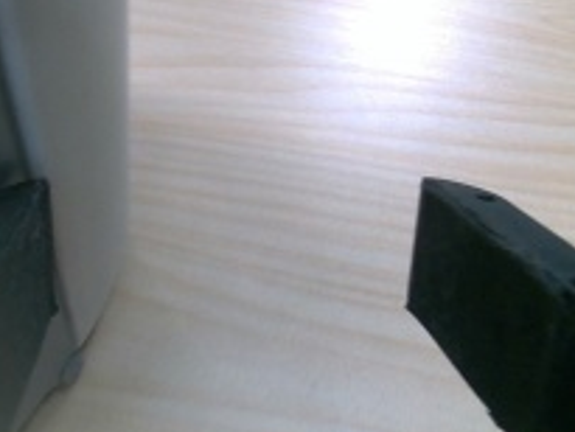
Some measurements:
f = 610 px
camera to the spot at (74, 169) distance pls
11.7 cm.
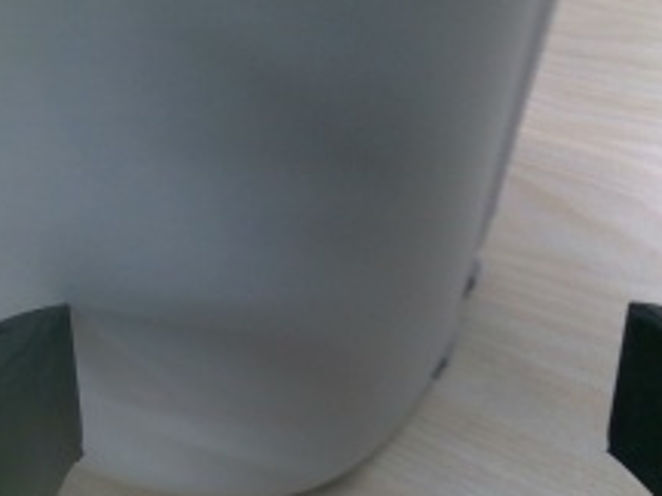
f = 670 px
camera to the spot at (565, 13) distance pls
31.7 cm.
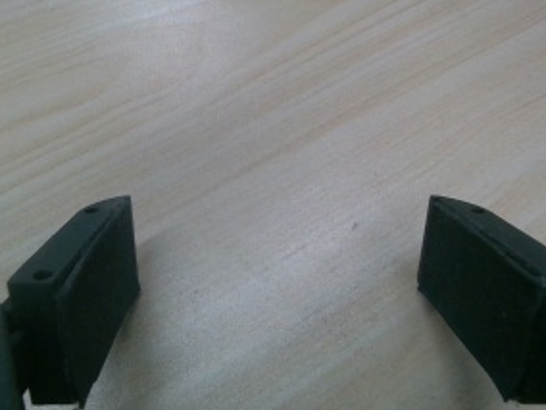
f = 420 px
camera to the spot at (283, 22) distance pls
15.7 cm.
